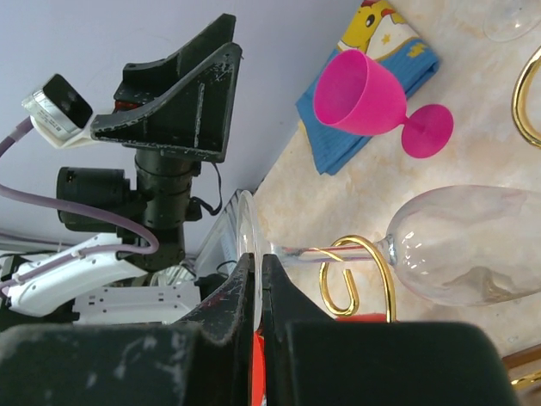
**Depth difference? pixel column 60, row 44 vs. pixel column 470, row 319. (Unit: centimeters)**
16.7 cm

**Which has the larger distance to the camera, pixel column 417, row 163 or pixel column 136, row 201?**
pixel column 417, row 163

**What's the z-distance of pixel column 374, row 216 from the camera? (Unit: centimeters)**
49.9 cm

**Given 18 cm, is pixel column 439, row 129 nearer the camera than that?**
no

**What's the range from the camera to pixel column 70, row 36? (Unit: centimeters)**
52.8 cm

